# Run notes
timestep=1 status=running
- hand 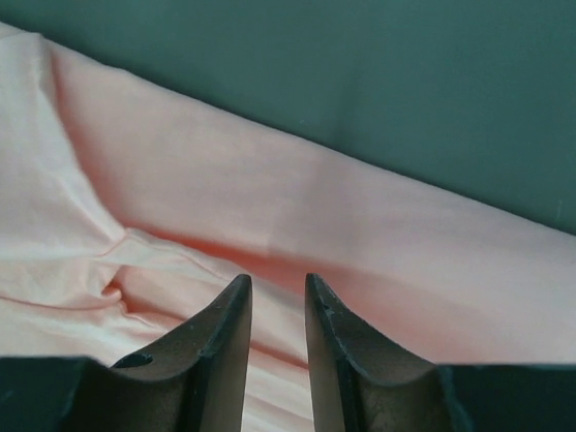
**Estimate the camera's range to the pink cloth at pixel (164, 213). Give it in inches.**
7.6

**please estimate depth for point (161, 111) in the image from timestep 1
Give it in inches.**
7.3

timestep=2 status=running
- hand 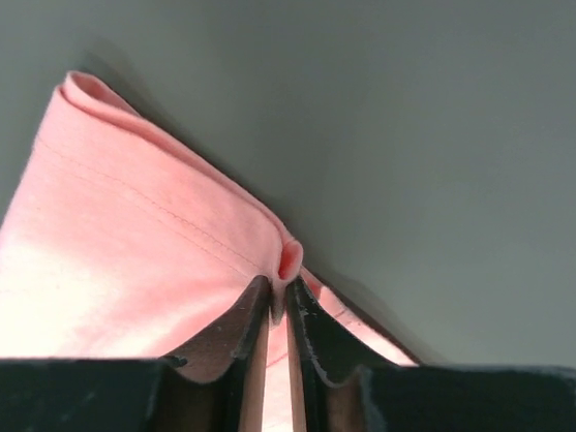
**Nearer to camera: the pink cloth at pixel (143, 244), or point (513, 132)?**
point (513, 132)

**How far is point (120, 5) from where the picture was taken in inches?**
5.1

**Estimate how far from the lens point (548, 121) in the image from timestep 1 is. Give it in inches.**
6.5

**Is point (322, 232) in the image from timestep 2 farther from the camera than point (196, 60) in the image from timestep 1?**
No

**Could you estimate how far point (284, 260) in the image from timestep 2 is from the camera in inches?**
5.9

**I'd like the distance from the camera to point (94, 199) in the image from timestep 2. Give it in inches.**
5.9

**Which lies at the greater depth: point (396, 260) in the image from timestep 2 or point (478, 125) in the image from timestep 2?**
point (396, 260) in the image from timestep 2

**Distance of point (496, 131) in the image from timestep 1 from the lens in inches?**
6.6

